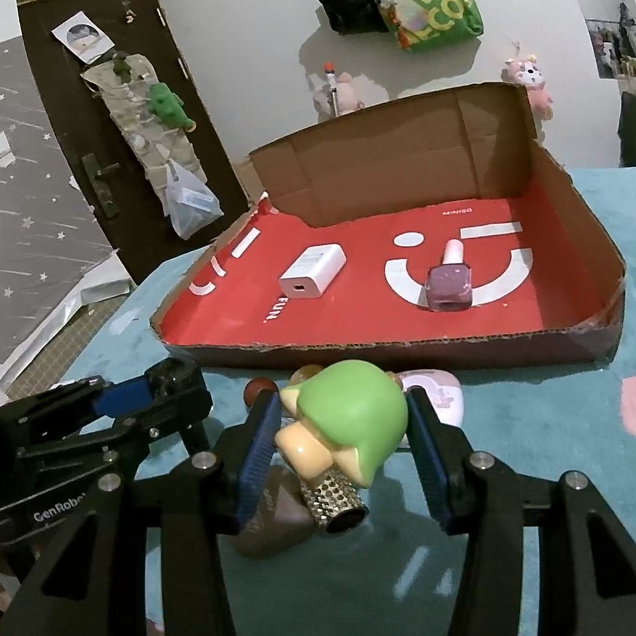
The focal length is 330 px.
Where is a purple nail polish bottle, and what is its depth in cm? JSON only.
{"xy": [449, 282], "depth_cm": 23.3}
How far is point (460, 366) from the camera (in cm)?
18.9
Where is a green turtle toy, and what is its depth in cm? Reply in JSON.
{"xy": [350, 410], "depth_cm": 9.7}
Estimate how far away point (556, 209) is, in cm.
23.5
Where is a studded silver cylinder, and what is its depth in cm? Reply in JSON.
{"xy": [338, 510], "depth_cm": 13.3}
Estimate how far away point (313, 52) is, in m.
1.047
